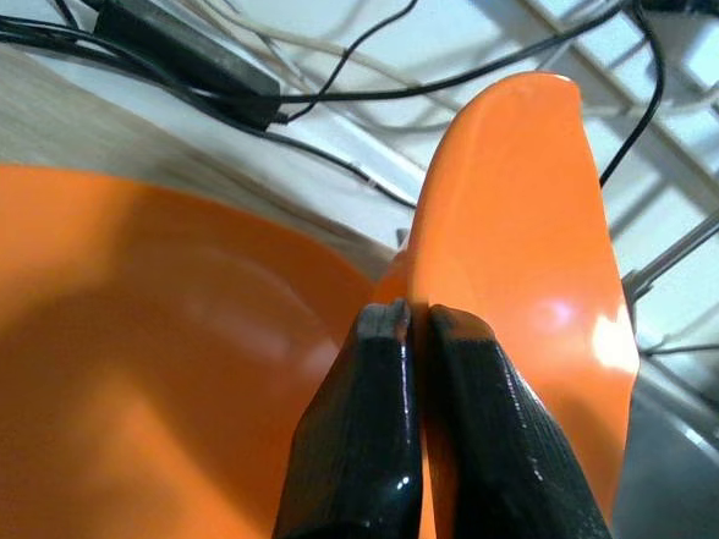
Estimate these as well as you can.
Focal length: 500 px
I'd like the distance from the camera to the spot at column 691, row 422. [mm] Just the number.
565
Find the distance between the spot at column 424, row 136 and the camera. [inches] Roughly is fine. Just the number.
19
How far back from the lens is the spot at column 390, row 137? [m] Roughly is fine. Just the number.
0.47
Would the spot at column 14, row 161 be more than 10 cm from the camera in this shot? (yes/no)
yes
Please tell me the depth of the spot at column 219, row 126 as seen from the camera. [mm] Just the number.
381
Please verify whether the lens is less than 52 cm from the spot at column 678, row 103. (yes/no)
yes
